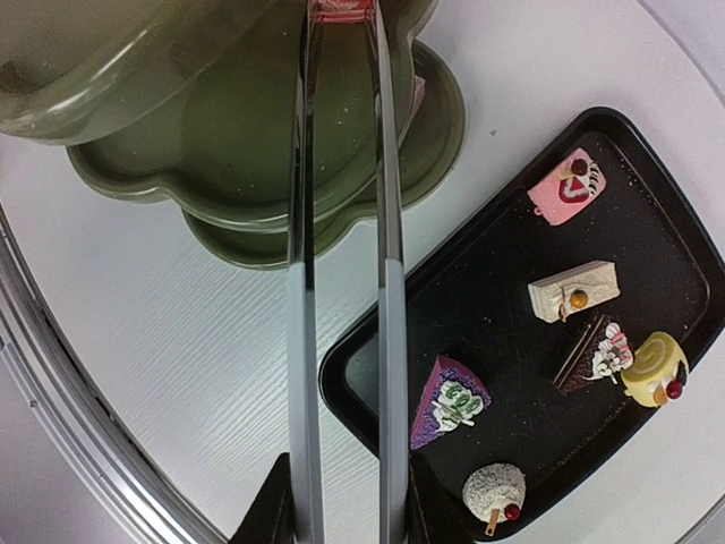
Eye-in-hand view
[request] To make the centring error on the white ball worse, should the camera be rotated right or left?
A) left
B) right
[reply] A) left
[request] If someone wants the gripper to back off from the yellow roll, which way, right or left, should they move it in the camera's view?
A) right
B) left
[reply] B) left
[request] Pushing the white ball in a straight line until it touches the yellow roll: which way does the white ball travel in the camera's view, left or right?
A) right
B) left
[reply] A) right
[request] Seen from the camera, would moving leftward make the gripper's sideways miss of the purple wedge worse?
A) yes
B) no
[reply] A) yes
